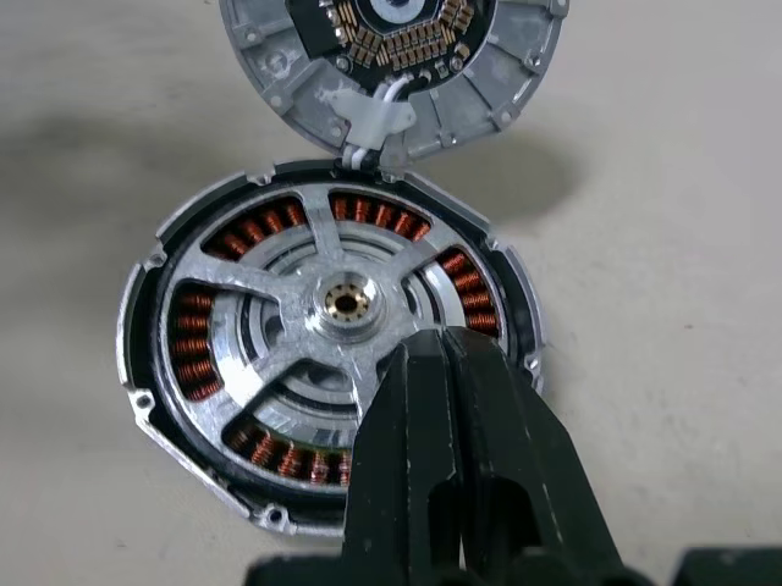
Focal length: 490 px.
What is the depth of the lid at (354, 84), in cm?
13.4
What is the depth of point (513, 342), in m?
0.12
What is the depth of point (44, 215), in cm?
14.0
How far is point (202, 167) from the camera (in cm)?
15.6
